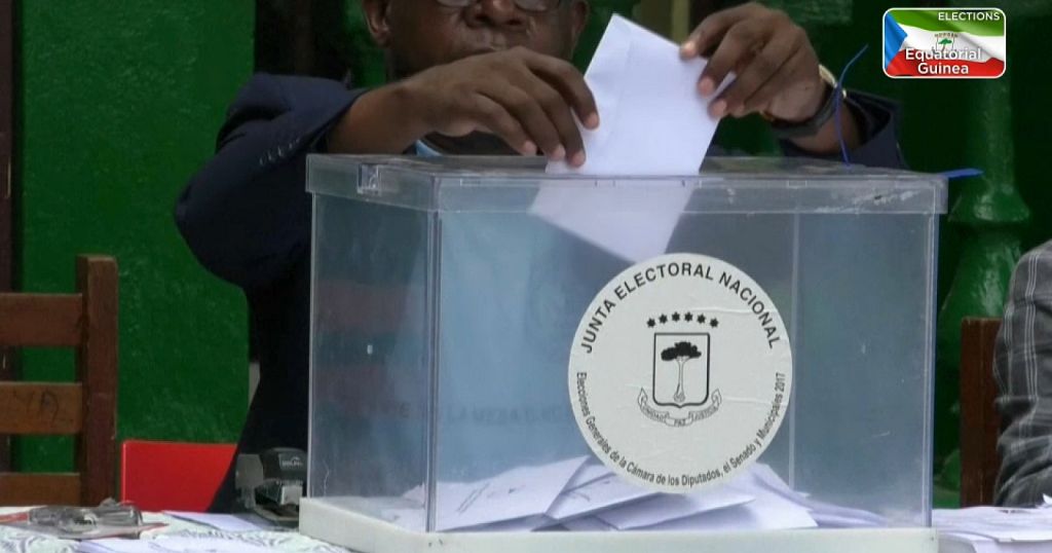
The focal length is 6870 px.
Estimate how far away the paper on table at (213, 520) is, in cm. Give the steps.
Opposite edges: (164, 514), (262, 528)
Real size: about 8.7 cm
Size in the image = sqrt((262 - 164)^2 + (528 - 514)^2) = 99 px
Depth = focal length * real size / size in the image = 6870 * 8.7 / 99 = 603.7 cm
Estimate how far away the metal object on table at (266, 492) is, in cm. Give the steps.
Opposite edges: (280, 447), (280, 525)
Real size: about 7.0 cm
Size in the image = 525 - 447 = 78 px
Depth = focal length * real size / size in the image = 6870 * 7.0 / 78 = 616.5 cm
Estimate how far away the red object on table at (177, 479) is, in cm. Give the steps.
Opposite edges: (120, 460), (230, 465)
Real size: about 11.1 cm
Size in the image = sqrt((230 - 120)^2 + (465 - 460)^2) = 110 px
Depth = focal length * real size / size in the image = 6870 * 11.1 / 110 = 693.2 cm
